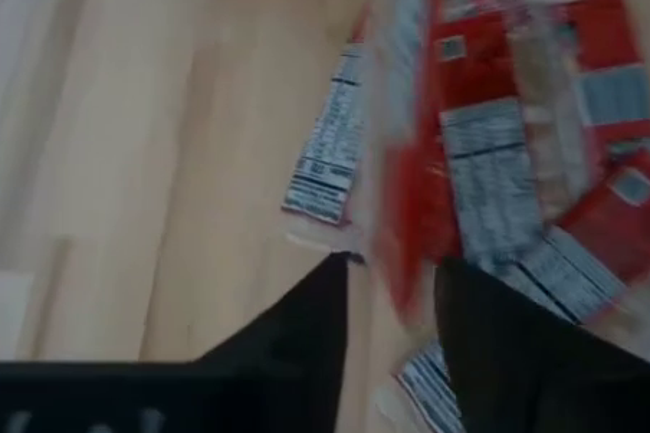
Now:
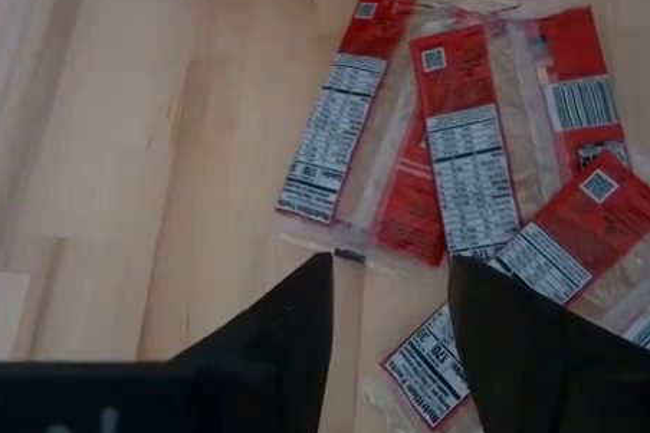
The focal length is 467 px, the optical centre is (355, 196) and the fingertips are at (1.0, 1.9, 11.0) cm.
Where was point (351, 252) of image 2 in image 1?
[361, 255]
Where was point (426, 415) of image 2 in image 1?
[439, 430]
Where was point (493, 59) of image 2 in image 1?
[516, 48]
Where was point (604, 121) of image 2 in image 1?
[640, 115]
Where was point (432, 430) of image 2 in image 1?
out of view
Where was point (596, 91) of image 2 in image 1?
[630, 82]
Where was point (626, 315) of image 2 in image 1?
out of view
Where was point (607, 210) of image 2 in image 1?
[643, 214]
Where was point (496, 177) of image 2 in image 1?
[518, 176]
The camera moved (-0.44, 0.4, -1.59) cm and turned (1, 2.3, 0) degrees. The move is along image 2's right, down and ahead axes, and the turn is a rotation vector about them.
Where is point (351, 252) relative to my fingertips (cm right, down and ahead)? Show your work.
Same point in image 1: (361, 255)
Lens distortion: small
With the camera's turn undone = (361, 255) rotated by (-1, -2.3, 0) degrees = (342, 263)
Disparity in y = 263 - 252 = 11 px
Pixels from centre = 263 - 196 = 67 px
Depth = (focal length * move down - pixels from centre * move ahead) / disparity = (467 * 0.4 - 67 * (-1.59)) / 11 = (186.8 - (-106.53)) / 11 = 293.33 / 11 = 26.7 cm
Right of the camera = (x - centre x) * depth / focal length = (351 - 355) * 26.7 / 467 = -0.2 cm
Down from the camera = (y - centre y) * depth / focal length = (252 - 196) * 26.7 / 467 = 3.2 cm
From the fingertips = (right, down, depth) - fingertips = (-0.2, 3.2, 26.7) - (1.0, 1.9, 11.0) = (-1.2, 1.3, 15.7) cm
Between the fingers? no
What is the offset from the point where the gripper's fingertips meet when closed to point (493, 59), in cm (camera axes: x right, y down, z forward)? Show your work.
Same point in image 1: (516, 48)
Lens distortion: small
With the camera's turn undone = (516, 48) rotated by (-1, -2.3, 0) degrees = (495, 59)
Disparity in x = 495 - 493 = 2 px, too small to triangulate
Depth by eye: about 26.2 cm
Right of the camera = (x - centre x) * depth / focal length = (493 - 355) * 26.2 / 467 = 7.7 cm
Down from the camera = (y - centre y) * depth / focal length = (59 - 196) * 26.2 / 467 = -7.7 cm
From the fingertips = (right, down, depth) - fingertips = (7.7, -7.7, 26.2) - (1.0, 1.9, 11.0) = (6.7, -9.6, 15.2) cm
Between the fingers? no
